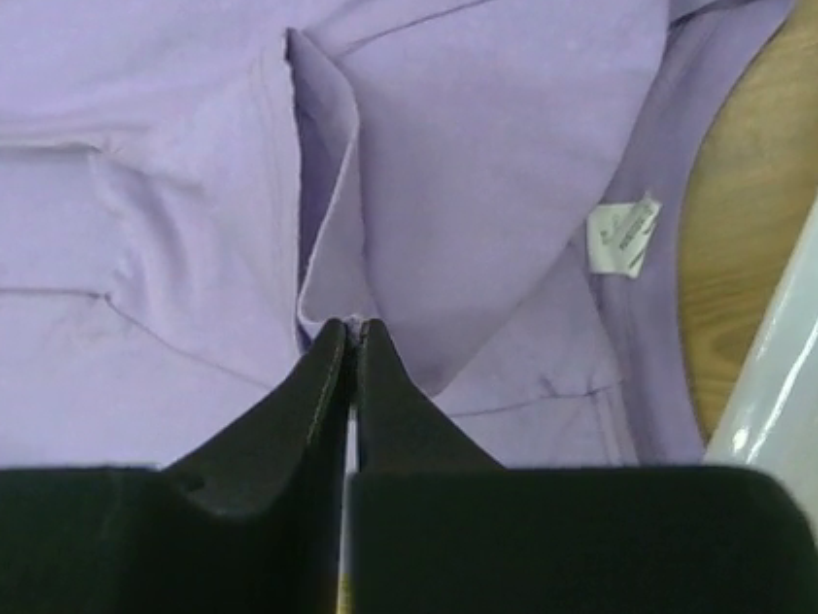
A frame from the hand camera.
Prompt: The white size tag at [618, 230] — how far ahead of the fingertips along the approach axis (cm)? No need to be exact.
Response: I'd say 8 cm.

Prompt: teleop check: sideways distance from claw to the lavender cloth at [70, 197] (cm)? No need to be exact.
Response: My estimate is 14 cm left.

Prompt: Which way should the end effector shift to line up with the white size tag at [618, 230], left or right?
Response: Right for the white size tag at [618, 230].

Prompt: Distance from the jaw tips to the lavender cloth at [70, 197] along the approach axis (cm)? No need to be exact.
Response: The lavender cloth at [70, 197] is 16 cm ahead.

